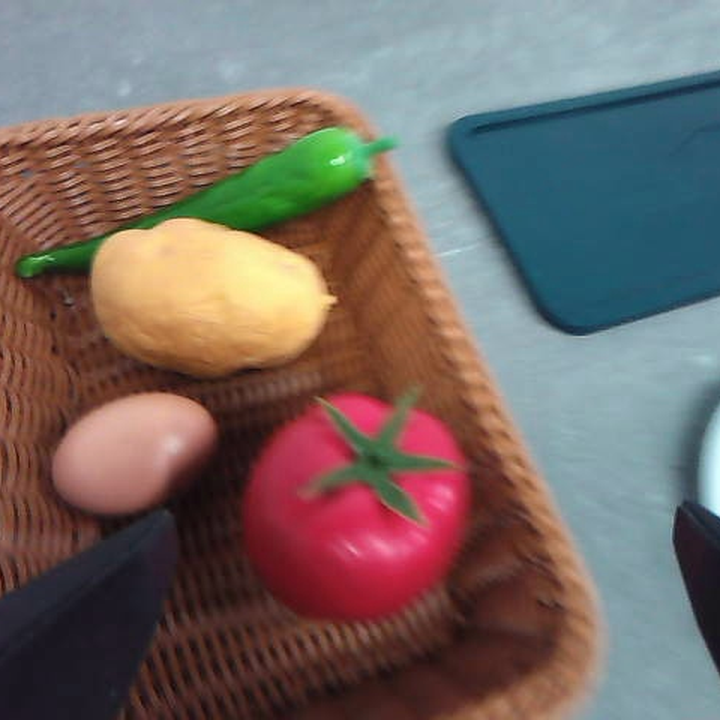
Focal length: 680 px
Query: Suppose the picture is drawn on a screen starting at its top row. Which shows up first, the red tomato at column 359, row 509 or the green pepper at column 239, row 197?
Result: the green pepper
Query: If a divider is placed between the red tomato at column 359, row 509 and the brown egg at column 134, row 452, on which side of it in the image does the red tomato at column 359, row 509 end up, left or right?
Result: right
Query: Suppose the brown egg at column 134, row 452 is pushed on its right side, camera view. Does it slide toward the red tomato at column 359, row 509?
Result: no
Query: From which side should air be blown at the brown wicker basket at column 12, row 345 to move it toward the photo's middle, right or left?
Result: left
